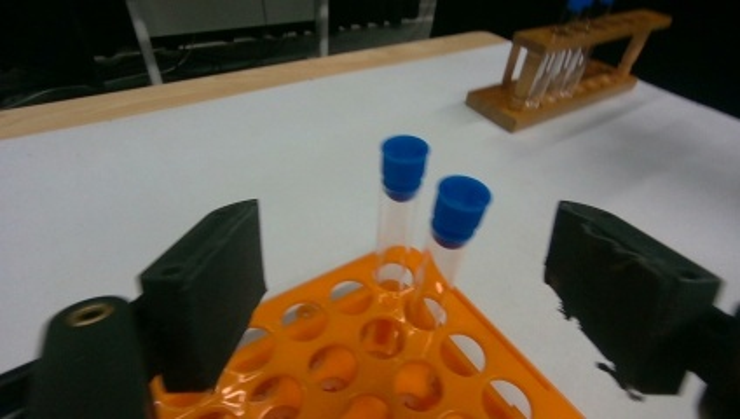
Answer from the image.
the surface at 395,240 depth estimate ... 15 centimetres
the surface at 234,121 distance from viewpoint ... 35 centimetres
shallower of the surface at 206,231 and the surface at 292,56 ... the surface at 206,231
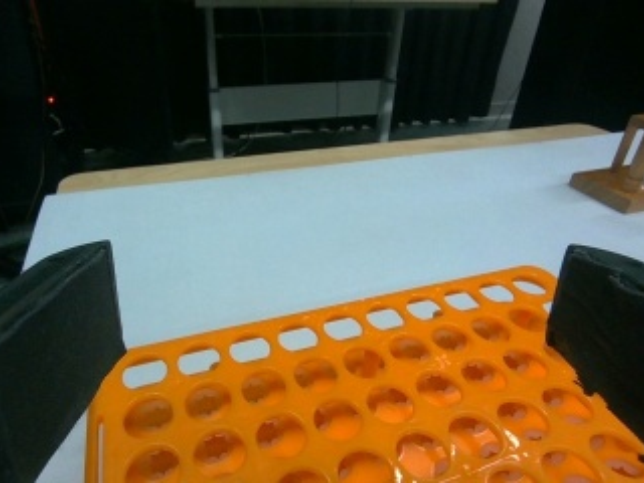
the surface at 170,73 depth estimate ... 201 centimetres
the surface at 147,119 distance from viewpoint ... 167 centimetres
shallower of the surface at 536,232 and the surface at 67,238 ... the surface at 67,238
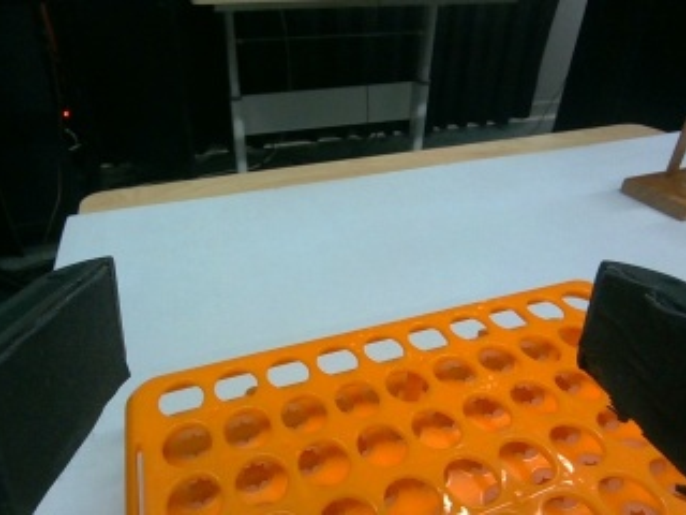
the surface at 489,340 depth estimate ... 22 centimetres
the surface at 301,95 distance from viewpoint ... 180 centimetres
shallower of the surface at 543,116 and the surface at 204,189 ... the surface at 204,189
